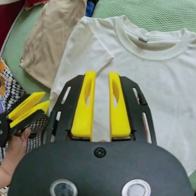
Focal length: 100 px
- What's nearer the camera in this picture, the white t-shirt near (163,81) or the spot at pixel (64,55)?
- the white t-shirt near (163,81)
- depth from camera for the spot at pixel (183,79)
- ~15.4 cm
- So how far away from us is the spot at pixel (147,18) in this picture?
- ~17.3 cm
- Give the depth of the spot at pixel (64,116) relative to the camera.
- ~7.4 cm
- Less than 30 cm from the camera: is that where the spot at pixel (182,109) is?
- yes
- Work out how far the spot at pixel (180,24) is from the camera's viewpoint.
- ~14.1 cm
